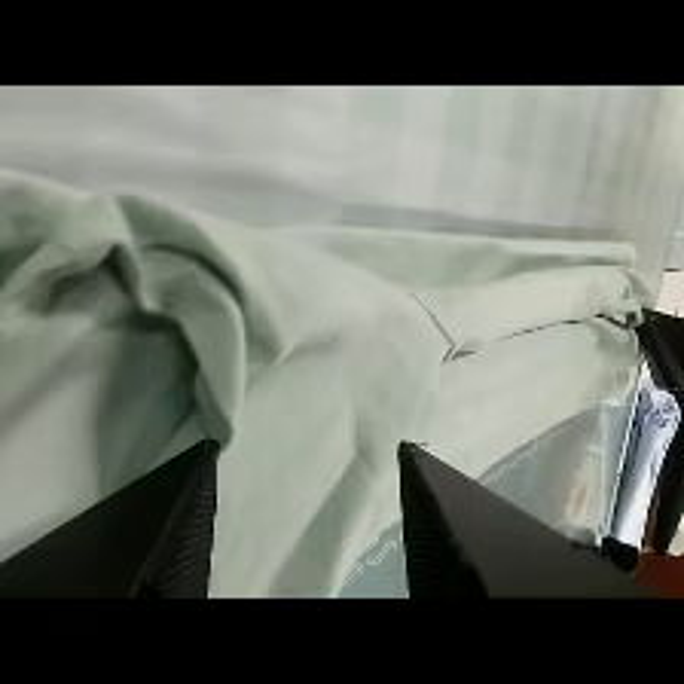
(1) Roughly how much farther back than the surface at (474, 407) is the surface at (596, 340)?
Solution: 19.4 cm.
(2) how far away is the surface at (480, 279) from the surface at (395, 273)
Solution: Looks like 9.5 cm.
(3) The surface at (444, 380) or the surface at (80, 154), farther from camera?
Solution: The more distant is the surface at (444, 380).
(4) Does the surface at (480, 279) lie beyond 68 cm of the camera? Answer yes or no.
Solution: No.
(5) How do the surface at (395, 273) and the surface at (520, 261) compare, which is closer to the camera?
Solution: It's the surface at (395, 273).
